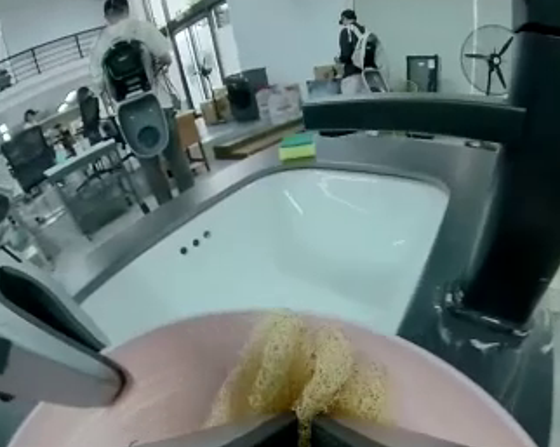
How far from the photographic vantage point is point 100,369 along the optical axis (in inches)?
3.96

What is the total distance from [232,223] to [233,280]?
0.086 metres

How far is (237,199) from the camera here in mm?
409

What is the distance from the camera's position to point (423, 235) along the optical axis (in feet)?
0.987

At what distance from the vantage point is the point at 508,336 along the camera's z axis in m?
0.106

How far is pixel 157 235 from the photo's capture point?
0.331 metres

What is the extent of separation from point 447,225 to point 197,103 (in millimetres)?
5781

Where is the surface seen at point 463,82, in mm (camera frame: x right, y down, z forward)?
(2268, -1952, 2868)

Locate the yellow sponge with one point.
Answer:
(308, 367)

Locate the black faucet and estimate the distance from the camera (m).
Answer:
(543, 148), 0.073 m

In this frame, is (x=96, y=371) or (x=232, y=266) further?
(x=232, y=266)

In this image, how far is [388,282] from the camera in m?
0.311

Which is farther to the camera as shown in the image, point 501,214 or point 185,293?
point 185,293

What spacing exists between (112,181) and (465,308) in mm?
3289

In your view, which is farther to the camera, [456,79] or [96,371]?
[456,79]

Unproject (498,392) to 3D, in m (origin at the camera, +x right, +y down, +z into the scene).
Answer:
(0.108, 0.079, 0.086)

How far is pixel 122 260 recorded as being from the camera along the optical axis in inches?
11.73

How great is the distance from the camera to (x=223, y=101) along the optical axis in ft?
15.432

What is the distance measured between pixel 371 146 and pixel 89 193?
3038 millimetres
